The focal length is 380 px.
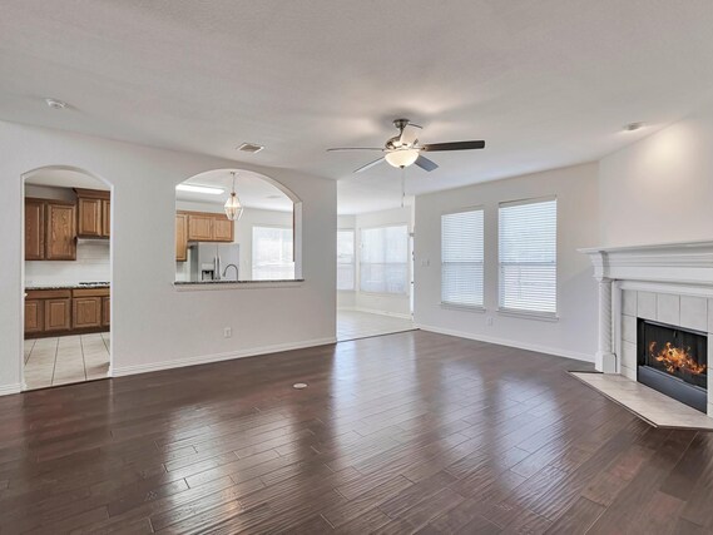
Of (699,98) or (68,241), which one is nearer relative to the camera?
(699,98)

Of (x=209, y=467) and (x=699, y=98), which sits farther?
(x=699, y=98)

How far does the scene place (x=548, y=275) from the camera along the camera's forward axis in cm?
563

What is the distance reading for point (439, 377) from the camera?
14.2 feet

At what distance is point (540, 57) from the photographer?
2531 millimetres

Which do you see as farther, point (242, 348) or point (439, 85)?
point (242, 348)

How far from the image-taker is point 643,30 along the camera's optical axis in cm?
226

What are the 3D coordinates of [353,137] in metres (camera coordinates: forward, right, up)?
(4.06, -0.03, 1.38)

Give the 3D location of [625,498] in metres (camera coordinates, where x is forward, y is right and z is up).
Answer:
(2.16, 1.47, -1.26)

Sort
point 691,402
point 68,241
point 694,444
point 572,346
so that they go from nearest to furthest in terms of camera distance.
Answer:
point 694,444, point 691,402, point 572,346, point 68,241

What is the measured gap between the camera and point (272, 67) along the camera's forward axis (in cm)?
260

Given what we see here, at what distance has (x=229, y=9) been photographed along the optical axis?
6.56 feet

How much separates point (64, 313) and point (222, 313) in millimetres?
3572

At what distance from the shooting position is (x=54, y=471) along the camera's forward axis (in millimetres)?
2260

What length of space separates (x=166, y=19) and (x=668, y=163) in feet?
14.7

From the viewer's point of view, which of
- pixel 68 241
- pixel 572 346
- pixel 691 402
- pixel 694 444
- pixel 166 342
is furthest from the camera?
pixel 68 241

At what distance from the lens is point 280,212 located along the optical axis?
9.62 metres

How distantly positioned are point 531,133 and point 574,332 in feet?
9.46

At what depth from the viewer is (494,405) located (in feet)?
11.5

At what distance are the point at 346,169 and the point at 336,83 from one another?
2606mm

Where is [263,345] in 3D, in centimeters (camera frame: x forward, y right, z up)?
(537, -132, -110)

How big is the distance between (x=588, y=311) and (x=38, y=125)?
22.0 feet

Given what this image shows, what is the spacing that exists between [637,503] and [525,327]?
3.92 metres
